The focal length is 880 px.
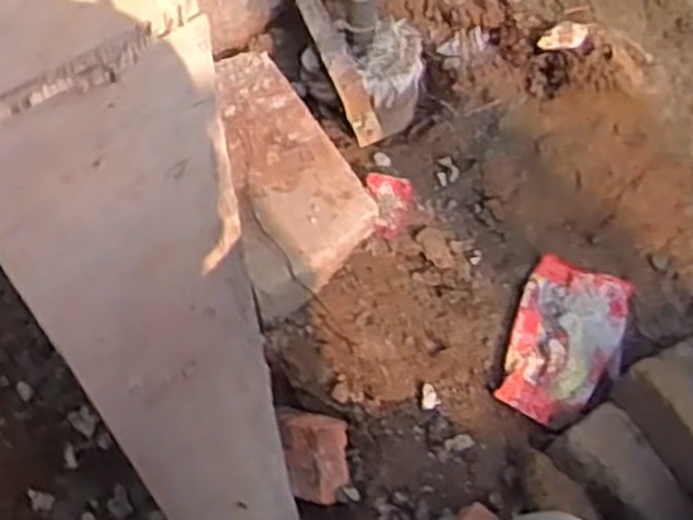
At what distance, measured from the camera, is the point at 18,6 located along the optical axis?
0.302m

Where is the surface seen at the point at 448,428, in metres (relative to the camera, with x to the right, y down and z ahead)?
(0.119, 0.197, 1.045)

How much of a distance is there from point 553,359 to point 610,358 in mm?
73

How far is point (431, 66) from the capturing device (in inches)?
50.16

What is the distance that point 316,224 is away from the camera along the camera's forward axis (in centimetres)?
108.2

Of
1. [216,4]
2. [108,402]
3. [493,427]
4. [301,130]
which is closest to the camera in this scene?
[108,402]

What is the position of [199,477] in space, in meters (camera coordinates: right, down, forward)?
(-0.119, 0.176, 0.714)

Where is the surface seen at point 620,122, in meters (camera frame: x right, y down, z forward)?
(0.378, -0.190, 1.226)

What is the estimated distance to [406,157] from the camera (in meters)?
1.256

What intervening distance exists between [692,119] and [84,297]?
982 millimetres

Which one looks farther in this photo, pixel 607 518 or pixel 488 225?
pixel 488 225

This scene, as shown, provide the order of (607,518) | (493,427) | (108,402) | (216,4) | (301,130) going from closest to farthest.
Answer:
(108,402) → (607,518) → (493,427) → (301,130) → (216,4)

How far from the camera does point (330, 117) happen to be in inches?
50.43

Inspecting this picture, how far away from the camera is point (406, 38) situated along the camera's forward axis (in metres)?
1.245

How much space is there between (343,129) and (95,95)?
94.3cm

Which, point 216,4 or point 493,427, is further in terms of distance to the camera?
point 216,4

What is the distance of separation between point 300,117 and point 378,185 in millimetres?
140

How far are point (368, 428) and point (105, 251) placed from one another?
2.162 ft

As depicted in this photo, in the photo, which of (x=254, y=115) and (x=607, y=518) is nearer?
(x=607, y=518)

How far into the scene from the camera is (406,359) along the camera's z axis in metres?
1.083

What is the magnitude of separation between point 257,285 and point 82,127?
70.2cm

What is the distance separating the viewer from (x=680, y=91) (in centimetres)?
122.0

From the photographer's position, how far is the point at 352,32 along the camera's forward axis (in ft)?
3.989
